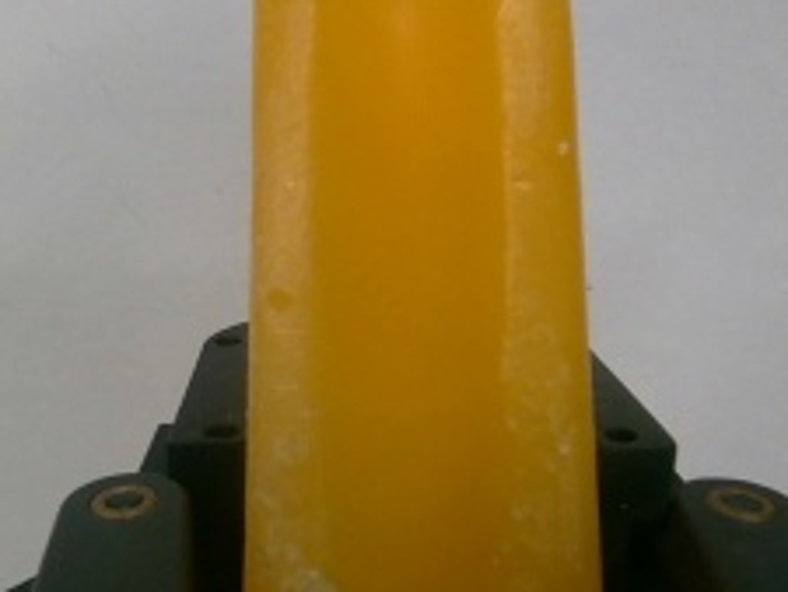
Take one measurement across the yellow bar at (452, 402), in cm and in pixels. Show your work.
Physical size ~ 3.4 cm
Opposite edges: (250, 402), (590, 402)
Apparent size = 590 - 250 = 340 px
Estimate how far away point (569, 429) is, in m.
0.075
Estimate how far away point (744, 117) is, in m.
0.190
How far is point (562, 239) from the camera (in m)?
0.078
